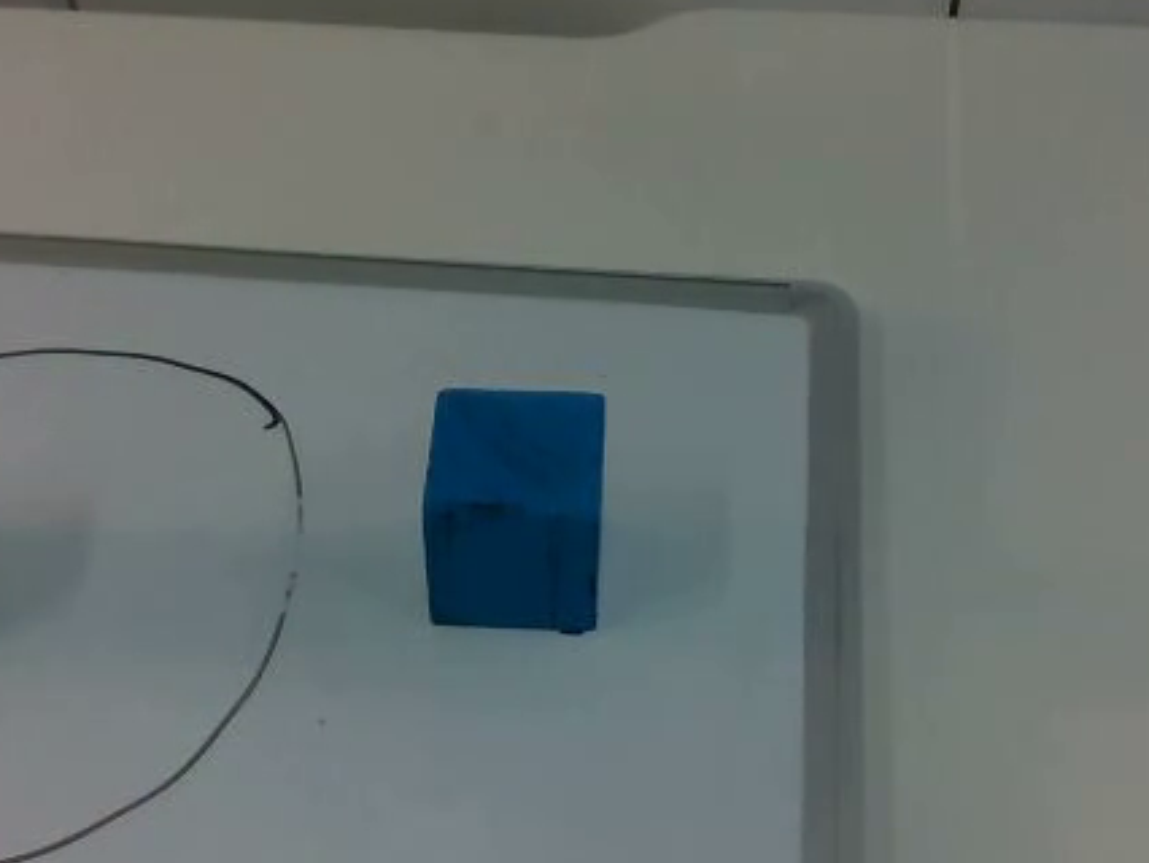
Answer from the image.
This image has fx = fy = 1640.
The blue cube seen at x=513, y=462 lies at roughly 45.8 cm from the camera.
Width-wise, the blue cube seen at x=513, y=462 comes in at 4.8 cm.
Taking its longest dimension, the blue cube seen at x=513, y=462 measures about 6.8 cm.
